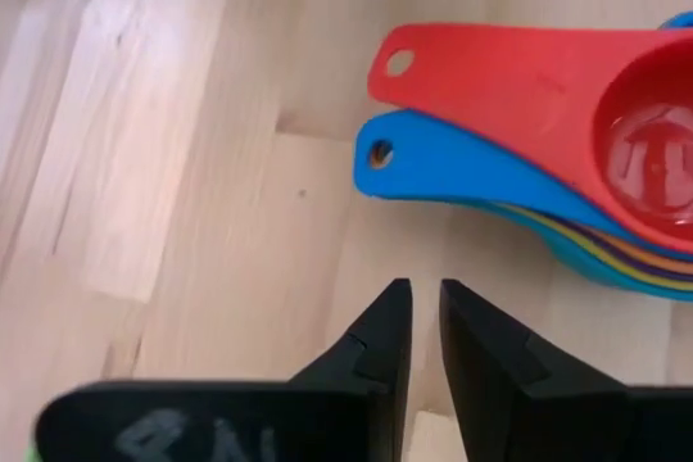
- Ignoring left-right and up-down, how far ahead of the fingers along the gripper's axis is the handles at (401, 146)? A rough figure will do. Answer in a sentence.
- Along the gripper's pointing direction, the handles at (401, 146) lies ahead of the fingertips by 3 centimetres.
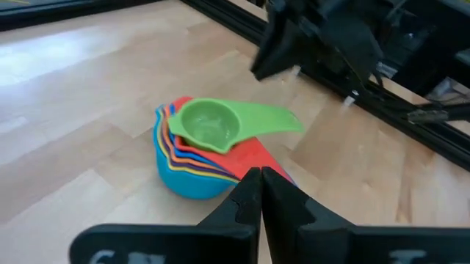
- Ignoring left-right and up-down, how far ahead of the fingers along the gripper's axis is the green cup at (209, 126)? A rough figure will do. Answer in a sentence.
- Along the gripper's pointing direction, the green cup at (209, 126) lies ahead of the fingertips by 10 centimetres.
